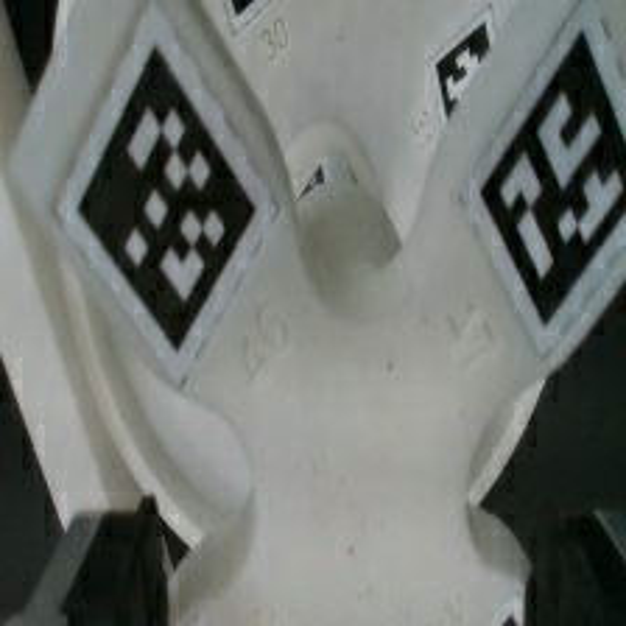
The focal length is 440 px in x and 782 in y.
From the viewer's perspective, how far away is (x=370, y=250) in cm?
9.6

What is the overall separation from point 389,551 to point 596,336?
0.548ft

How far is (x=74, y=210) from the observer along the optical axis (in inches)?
2.73

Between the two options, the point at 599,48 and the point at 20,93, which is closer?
the point at 599,48

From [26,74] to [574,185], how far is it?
181 mm

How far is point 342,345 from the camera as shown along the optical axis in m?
0.076

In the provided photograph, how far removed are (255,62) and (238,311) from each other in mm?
107

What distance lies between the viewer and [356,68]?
0.556 ft

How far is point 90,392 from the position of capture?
0.179m

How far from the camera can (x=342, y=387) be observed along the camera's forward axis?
0.077 metres

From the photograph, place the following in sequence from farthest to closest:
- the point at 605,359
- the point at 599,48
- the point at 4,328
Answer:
the point at 605,359 → the point at 4,328 → the point at 599,48

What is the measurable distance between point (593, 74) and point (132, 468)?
181mm

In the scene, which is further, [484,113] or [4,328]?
[4,328]

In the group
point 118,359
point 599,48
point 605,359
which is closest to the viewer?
point 599,48

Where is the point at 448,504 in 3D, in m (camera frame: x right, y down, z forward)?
(0.025, 0.021, 0.084)

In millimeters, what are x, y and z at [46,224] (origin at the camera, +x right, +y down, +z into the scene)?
(-43, -7, 70)

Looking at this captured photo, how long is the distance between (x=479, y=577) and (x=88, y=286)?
7.9cm

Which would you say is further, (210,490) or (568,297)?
(210,490)

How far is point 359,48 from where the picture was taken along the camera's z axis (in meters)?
0.168

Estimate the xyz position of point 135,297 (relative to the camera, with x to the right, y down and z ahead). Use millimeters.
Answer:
(-30, -1, 73)

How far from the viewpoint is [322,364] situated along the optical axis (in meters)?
0.076

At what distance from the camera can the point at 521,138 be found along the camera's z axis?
70 millimetres
